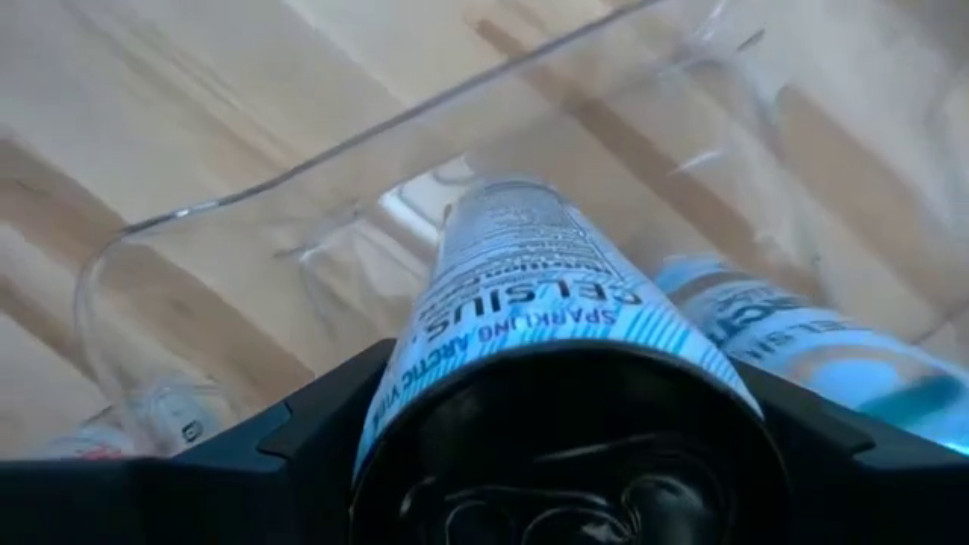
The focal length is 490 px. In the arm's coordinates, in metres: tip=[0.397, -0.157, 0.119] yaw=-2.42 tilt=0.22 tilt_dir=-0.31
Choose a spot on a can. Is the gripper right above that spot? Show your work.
Can: at (553, 361)
Going straight down, the gripper lands at: (540, 355)
Offset right in the image ≈ 0.002 m
Offset up in the image ≈ 0.013 m
Image right, in the arm's axes = (cos(yaw), sin(yaw)) = (cos(-2.42), sin(-2.42)) = (-0.751, -0.661)
Image up, in the arm's axes = (-sin(yaw), cos(yaw)) = (0.661, -0.751)
Move = offset right · image right + offset up · image up = 0.002 · (-0.751, -0.661) + 0.013 · (0.661, -0.751) = (0.007, -0.011) m
New position = tip + move = (0.397, -0.157) + (0.007, -0.011) = (0.404, -0.168) m
Distance to move = √(0.007² + (-0.011)²) = 0.013 m
Lined up (within 0.02 m)? 0.013 < 0.02, so yes
